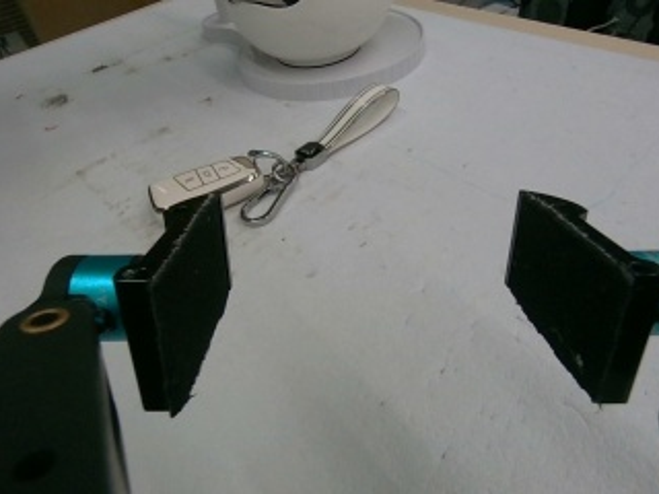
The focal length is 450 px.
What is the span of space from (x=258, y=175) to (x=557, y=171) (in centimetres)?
17.5

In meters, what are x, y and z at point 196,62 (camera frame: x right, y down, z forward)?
(-0.129, -0.180, 0.436)

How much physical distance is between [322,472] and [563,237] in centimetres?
12.0

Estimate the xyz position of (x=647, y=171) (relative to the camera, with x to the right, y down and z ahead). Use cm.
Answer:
(17.8, -4.2, 24.6)

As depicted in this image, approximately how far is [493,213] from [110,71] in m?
0.41

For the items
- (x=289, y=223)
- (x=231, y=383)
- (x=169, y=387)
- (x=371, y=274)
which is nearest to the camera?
(x=169, y=387)

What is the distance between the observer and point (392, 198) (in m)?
0.26

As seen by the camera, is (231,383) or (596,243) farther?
(231,383)

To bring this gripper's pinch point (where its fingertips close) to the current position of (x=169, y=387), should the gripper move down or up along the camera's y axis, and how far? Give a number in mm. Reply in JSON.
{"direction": "down", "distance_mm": 19}

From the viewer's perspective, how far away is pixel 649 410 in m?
0.16

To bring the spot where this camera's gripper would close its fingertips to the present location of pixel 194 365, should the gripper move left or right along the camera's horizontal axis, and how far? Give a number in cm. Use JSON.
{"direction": "left", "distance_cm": 3.7}

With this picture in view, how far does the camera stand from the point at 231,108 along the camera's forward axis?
1.186 ft

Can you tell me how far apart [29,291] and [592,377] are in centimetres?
27.0

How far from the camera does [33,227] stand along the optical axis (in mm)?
286

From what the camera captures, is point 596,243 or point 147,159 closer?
point 596,243

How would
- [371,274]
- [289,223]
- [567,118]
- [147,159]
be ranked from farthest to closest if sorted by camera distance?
[147,159], [567,118], [289,223], [371,274]

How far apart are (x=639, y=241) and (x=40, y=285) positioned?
1.025 feet

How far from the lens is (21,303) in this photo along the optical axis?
241 millimetres

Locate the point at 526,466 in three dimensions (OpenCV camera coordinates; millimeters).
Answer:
(68, 76, 153)

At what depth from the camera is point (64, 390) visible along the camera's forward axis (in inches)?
2.26

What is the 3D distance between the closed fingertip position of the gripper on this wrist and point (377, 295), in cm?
10.2

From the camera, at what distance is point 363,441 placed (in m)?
0.17

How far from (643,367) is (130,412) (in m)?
0.21

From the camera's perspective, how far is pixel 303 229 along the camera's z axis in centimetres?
25.0

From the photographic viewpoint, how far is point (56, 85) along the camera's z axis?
17.39 inches

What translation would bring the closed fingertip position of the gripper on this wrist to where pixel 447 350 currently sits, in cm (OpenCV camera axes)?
(4.0, 3.7, 7.5)

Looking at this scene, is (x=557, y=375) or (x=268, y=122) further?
(x=268, y=122)
